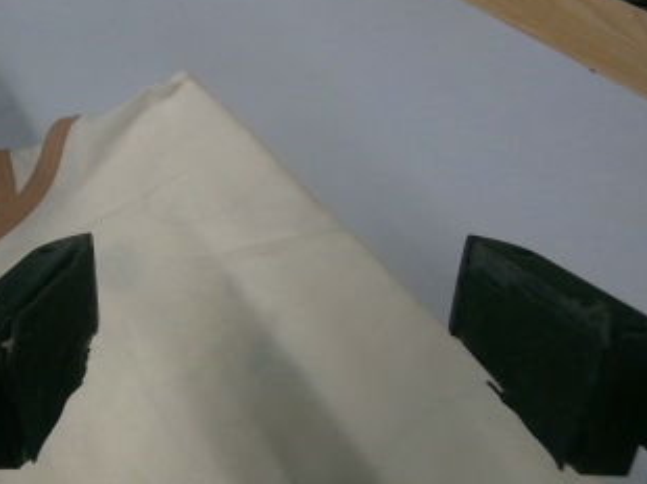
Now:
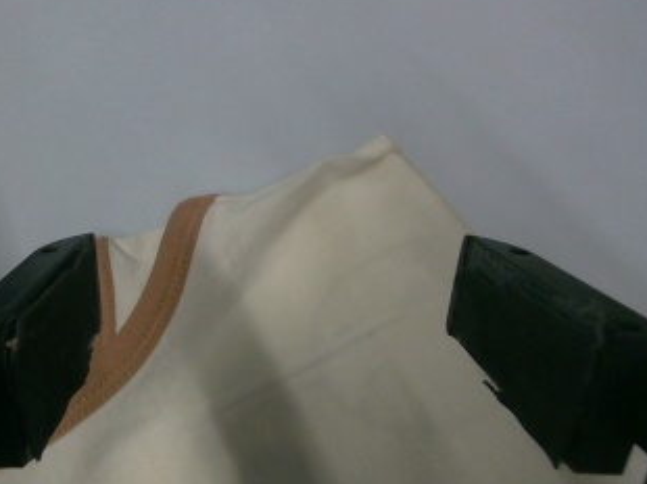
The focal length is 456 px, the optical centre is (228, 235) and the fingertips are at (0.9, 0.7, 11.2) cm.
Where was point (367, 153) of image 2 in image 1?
[173, 81]
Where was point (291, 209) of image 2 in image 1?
[125, 122]
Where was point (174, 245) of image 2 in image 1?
[51, 150]
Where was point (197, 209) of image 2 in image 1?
[65, 126]
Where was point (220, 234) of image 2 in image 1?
[79, 145]
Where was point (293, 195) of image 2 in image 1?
[127, 114]
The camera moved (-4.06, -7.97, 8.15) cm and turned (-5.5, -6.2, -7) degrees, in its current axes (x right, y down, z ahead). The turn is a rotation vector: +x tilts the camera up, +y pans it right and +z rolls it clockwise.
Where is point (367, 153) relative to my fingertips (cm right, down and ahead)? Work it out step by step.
Same point in image 1: (173, 81)
Lens distortion: small
Without the rotation = (173, 81) rotated by (5.5, 6.2, 7) degrees = (244, 29)
Parallax in y = 29 - 153 = -124 px
Pixels from centre = 29 - 235 = -206 px
Depth = (focal length * move down - pixels from centre * move ahead) / parallax = (456 * (-7.97) - (-206) * 8.15) / (-124) = (-3634.32 - (-1678.9)) / (-124) = -1955.42 / (-124) = 15.8 cm
Right of the camera = (x - centre x) * depth / focal length = (367 - 228) * 15.8 / 456 = 4.8 cm
Down from the camera = (y - centre y) * depth / focal length = (153 - 235) * 15.8 / 456 = -2.8 cm
Offset = (right, down, depth) - fingertips = (4.8, -2.8, 15.8) - (0.9, 0.7, 11.2) = (3.9, -3.5, 4.6) cm
Between the fingers? no
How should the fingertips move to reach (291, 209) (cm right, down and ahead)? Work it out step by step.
Same point in image 1: (125, 122)
Lens distortion: small
Without the rotation = (125, 122) rotated by (5.5, 6.2, 7) degrees = (191, 68)
Parallax in y = 68 - 209 = -141 px
Pixels from centre = 68 - 235 = -167 px
Depth = (focal length * move down - pixels from centre * move ahead) / parallax = (456 * (-7.97) - (-167) * 8.15) / (-141) = (-3634.32 - (-1361.05)) / (-141) = -2273.27 / (-141) = 16.1 cm
Right of the camera = (x - centre x) * depth / focal length = (291 - 228) * 16.1 / 456 = 2.2 cm
Down from the camera = (y - centre y) * depth / focal length = (209 - 235) * 16.1 / 456 = -0.9 cm
Offset = (right, down, depth) - fingertips = (2.2, -0.9, 16.1) - (0.9, 0.7, 11.2) = (1.3, -1.6, 4.9) cm
Between the fingers? no
